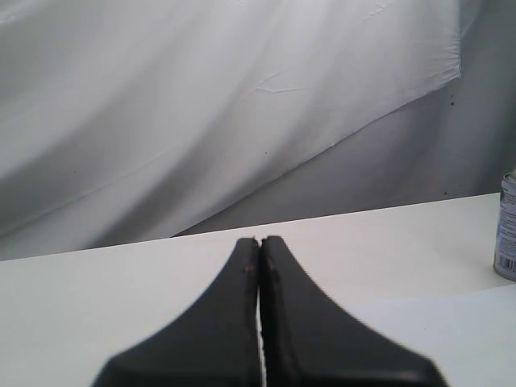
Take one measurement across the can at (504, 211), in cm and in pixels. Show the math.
Real size ≈ 13.4 cm
Edge pixels: (504, 175), (504, 276)
Size in pixels = 276 − 175 = 101 px
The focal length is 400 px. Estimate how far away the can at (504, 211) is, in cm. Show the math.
Distance = focal length × real size ÷ size in pixels = 400 × 13.4 ÷ 101 = 53.1 cm
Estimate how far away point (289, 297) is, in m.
0.082
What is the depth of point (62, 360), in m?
0.450
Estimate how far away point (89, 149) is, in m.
0.828
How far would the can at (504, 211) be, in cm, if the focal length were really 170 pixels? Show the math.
Distance = focal length × real size ÷ size in pixels = 170 × 13.4 ÷ 101 = 22.6 cm
